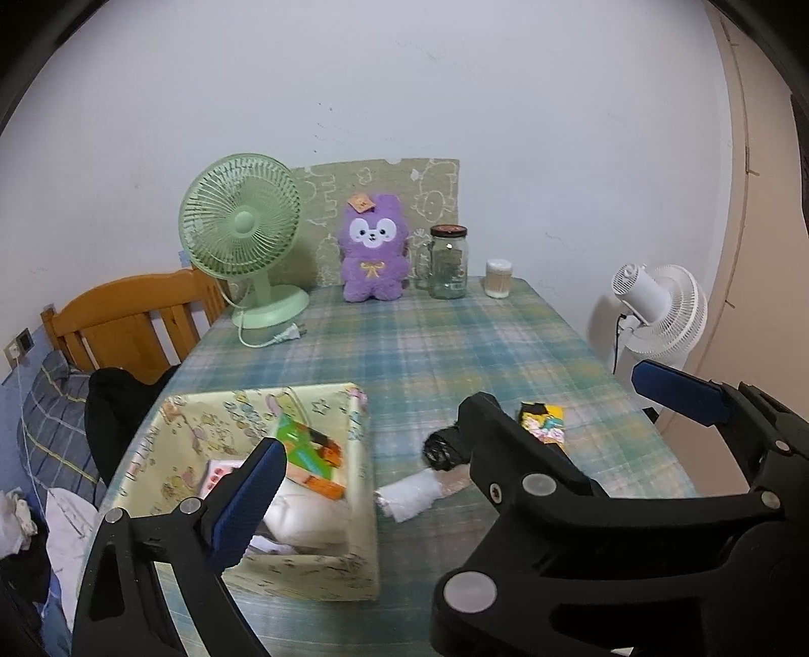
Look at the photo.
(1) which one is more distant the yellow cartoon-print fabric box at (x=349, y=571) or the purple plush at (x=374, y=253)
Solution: The purple plush
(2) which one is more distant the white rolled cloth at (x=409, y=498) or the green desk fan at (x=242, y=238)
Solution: The green desk fan
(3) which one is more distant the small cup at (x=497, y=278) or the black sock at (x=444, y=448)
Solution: The small cup
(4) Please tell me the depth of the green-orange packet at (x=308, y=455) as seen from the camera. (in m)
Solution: 0.22 meters
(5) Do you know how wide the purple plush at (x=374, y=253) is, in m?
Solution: 0.13 meters
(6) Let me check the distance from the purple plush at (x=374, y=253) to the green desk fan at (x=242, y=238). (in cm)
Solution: 25 centimeters
